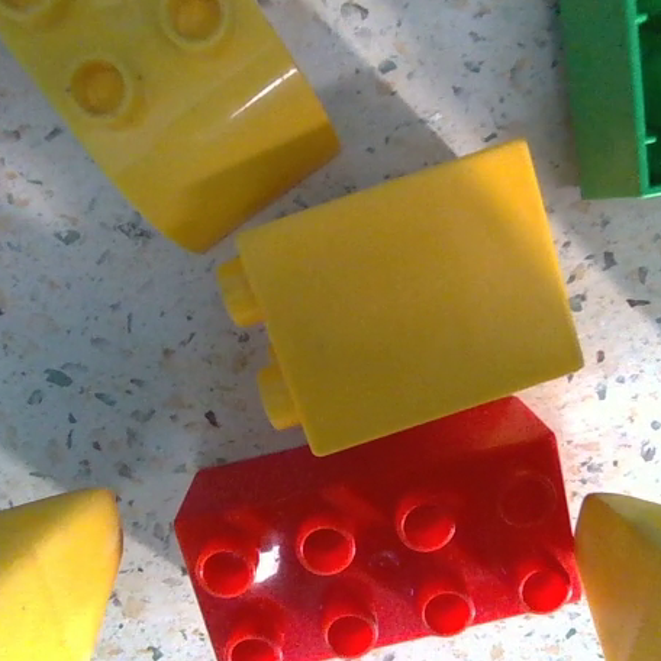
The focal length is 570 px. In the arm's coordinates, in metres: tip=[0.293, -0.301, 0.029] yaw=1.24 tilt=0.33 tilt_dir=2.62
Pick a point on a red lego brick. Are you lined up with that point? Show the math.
Red lego brick: pixel (429, 529)
Where the gripper would land: (345, 522)
Gap right in the picture ≈ 0.014 m
Gap up in the picture ≈ 0.000 m
Picture right, in the arm's axes = (cos(yaw), sin(yaw)) = (cos(1.24), sin(1.24)) = (0.325, 0.946)
Picture up, in the arm's axes = (-sin(yaw), cos(yaw)) = (-0.946, 0.325)
Move = gap right * picture right + gap up * picture up = 0.014 * (0.325, 0.946) + 0.000 * (-0.946, 0.325) = (0.005, 0.013) m
Goal = tip + move = (0.293, -0.301) + (0.005, 0.013) = (0.298, -0.288) m
Length of the move = sqrt(0.005^2 + 0.013^2) = 0.014 m
Lined up (within 0.02 m)? 0.014 < 0.02, so yes
